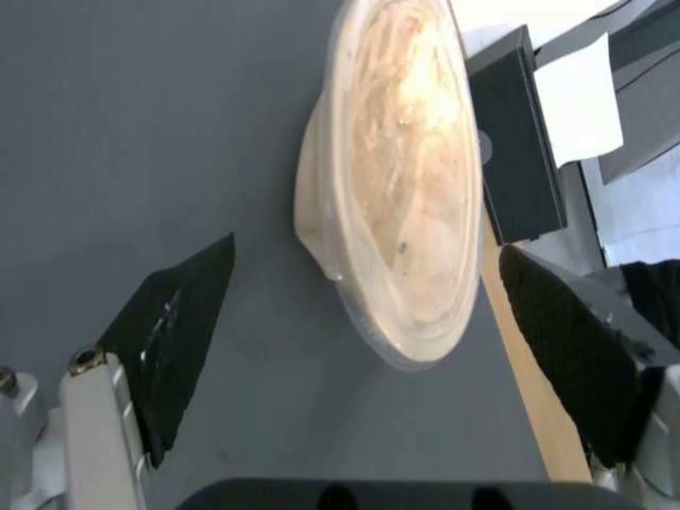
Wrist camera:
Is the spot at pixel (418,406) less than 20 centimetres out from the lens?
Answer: No
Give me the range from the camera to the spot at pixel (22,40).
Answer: 12.3 centimetres
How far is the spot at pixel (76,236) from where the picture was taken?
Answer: 12.5 centimetres
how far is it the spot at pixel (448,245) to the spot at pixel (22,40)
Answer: 22.4 centimetres
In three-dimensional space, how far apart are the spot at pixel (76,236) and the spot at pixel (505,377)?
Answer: 44.9 centimetres
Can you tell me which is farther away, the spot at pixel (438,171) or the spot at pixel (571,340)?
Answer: The spot at pixel (438,171)
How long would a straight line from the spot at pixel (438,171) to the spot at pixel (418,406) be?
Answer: 13.9 centimetres
